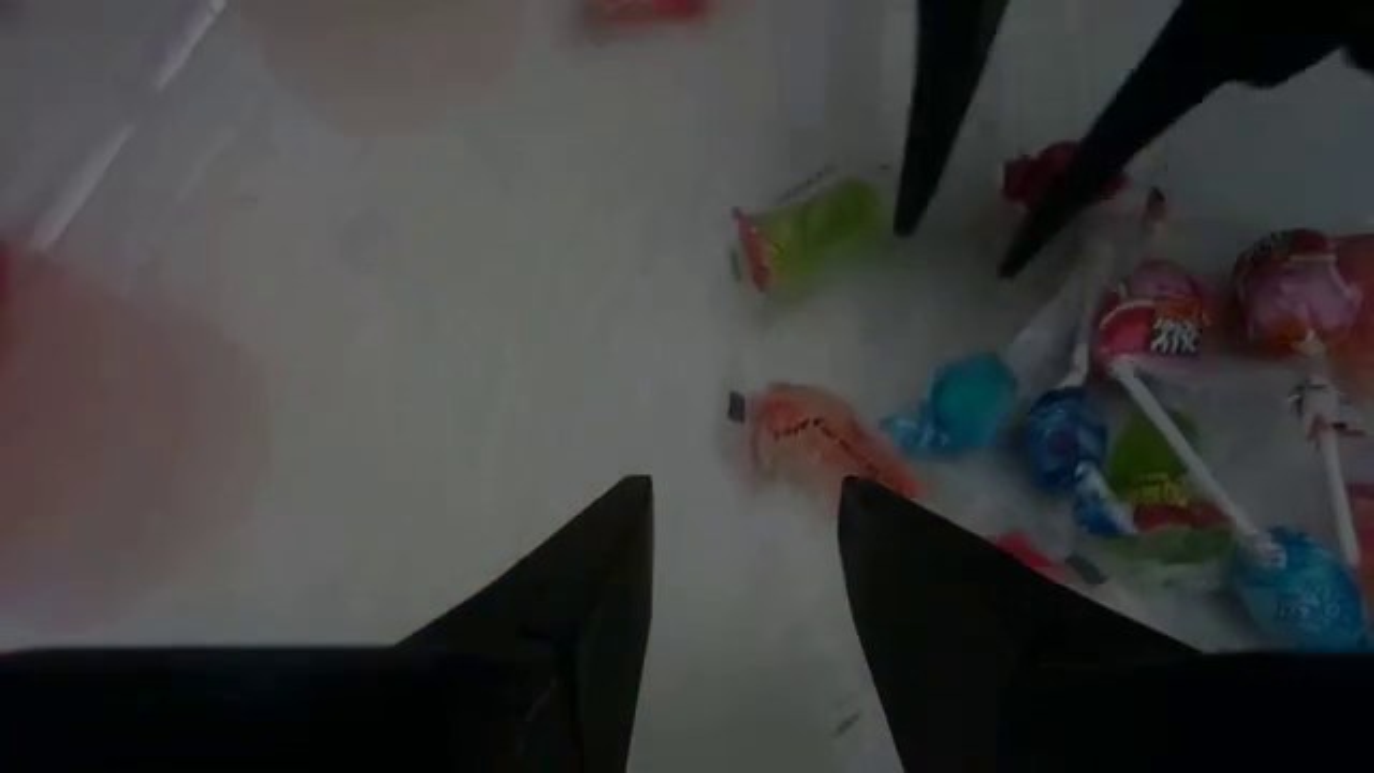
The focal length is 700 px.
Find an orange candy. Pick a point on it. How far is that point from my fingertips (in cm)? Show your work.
Where the fingertips would meet: pixel (756, 515), depth: about 11.0 cm
Orange candy: pixel (816, 439), depth: about 18.5 cm
Forward = object depth - fingertip depth = 18.5 - 11.0 = 7.5 cm
Right of the fingertips: about 2.3 cm
Down from the fingertips: about -0.7 cm
Straight-line distance = sqrt(forward^2 + right^2 + down^2) = sqrt(7.5^2 + 2.3^2 + (-0.7)^2) = 7.9 cm
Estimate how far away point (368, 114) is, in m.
0.252
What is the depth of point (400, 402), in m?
0.199
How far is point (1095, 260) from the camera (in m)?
0.200
